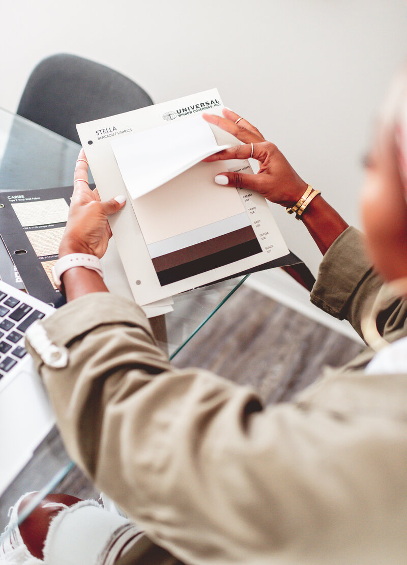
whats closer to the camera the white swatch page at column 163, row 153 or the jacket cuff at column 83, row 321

The jacket cuff

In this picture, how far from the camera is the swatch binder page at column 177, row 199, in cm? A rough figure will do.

87 cm

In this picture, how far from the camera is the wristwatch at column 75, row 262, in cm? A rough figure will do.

82 cm

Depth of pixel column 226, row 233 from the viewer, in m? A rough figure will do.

0.89 m

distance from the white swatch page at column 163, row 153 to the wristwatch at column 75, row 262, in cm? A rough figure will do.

20 cm

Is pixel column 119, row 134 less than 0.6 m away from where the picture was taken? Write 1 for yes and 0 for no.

0

